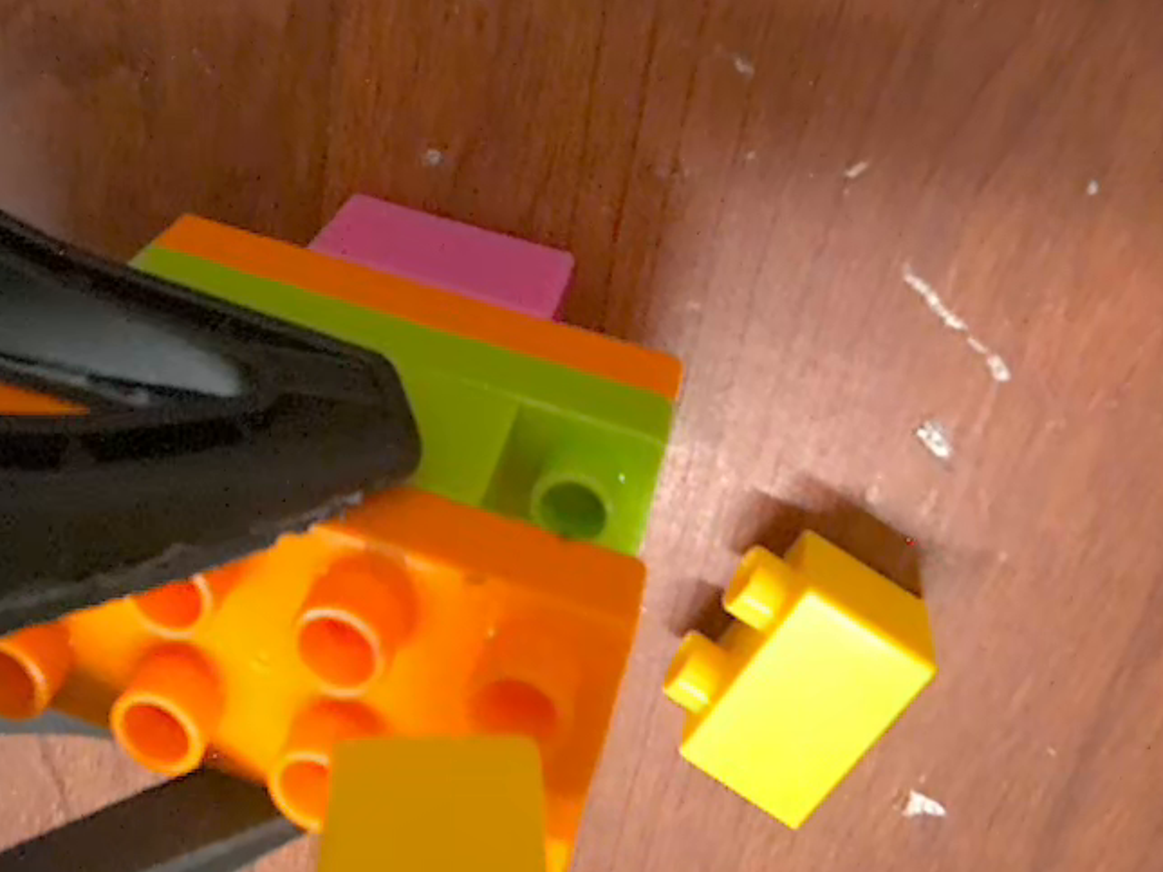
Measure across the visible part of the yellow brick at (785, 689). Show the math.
Real size ≈ 3.4 cm
Edge pixels: (719, 781), (870, 571)
Apparent size = √((870 - 719)² + (781 - 571)²) = 259 px
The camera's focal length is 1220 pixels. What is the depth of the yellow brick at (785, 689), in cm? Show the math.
Distance from the camera = focal length · real size / apparent size = 1220 · 3.4 / 259 = 16.0 cm
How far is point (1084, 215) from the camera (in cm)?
14.5
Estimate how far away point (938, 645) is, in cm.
17.0
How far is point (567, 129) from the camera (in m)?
0.156
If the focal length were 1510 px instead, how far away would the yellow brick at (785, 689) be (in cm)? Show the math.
Distance from the camera = focal length · real size / apparent size = 1510 · 3.4 / 259 = 19.8 cm
